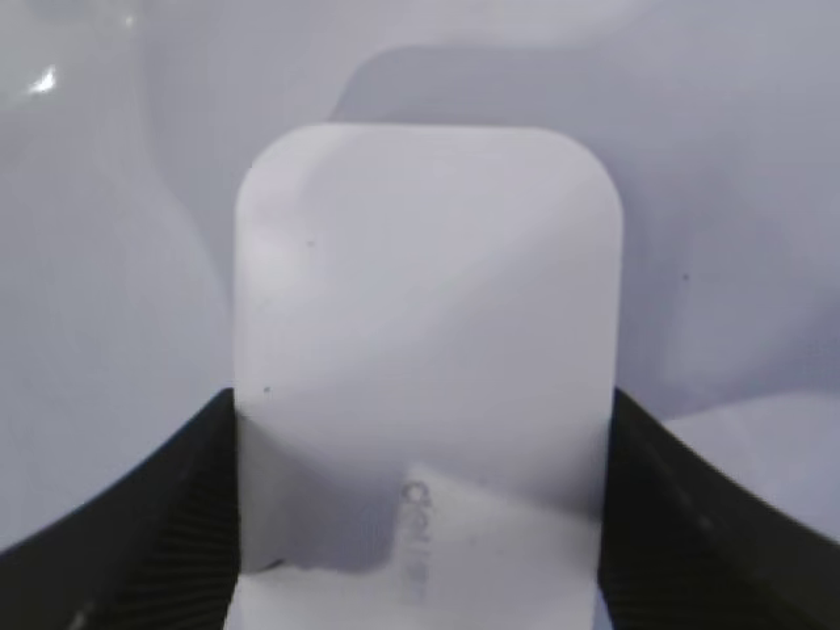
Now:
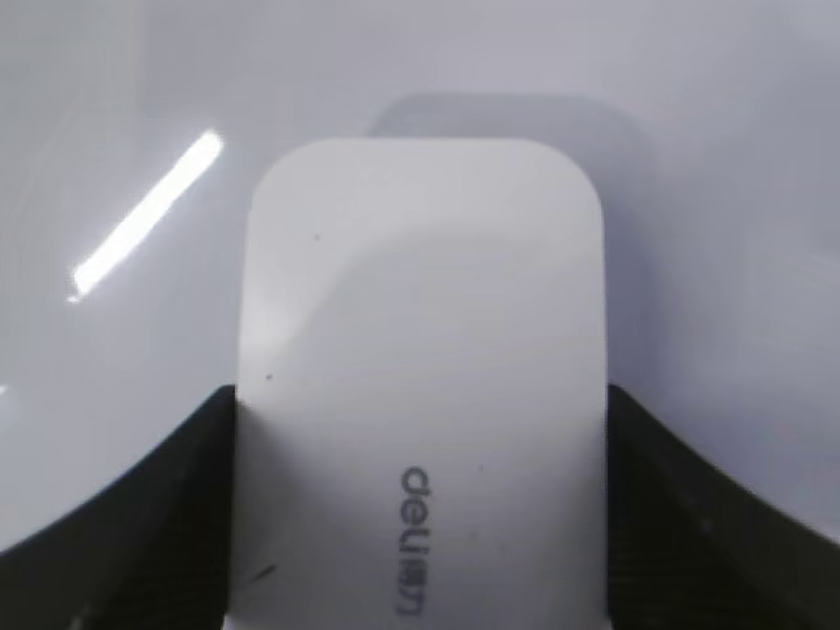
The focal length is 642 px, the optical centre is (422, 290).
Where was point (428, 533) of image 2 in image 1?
moved
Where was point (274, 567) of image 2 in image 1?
moved
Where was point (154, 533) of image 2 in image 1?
on the gripper
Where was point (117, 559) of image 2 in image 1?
on the gripper
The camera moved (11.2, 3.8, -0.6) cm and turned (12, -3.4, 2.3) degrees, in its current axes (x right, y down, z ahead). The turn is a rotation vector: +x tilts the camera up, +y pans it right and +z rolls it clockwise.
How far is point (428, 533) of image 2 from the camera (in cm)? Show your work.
In image 1: it moved, so can't triangulate
Estimated depth ~ 10.4 cm
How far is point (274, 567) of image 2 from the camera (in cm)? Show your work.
In image 1: it moved, so can't triangulate
Estimated depth ~ 10.4 cm
